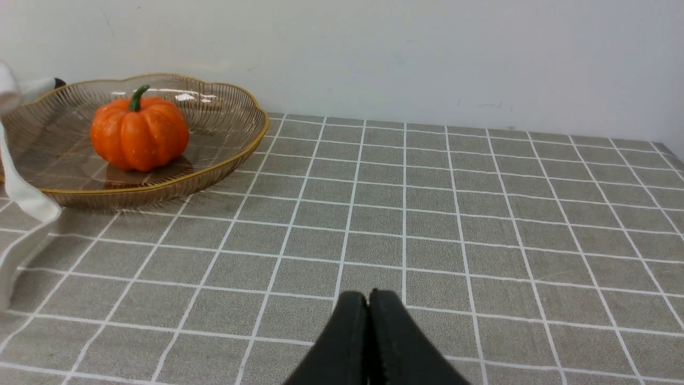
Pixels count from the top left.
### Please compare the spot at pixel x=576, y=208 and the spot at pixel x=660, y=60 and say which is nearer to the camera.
The spot at pixel x=576, y=208 sits closer.

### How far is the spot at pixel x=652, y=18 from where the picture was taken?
I'd say 511 mm.

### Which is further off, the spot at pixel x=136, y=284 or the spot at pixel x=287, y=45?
The spot at pixel x=287, y=45 is the farther one.

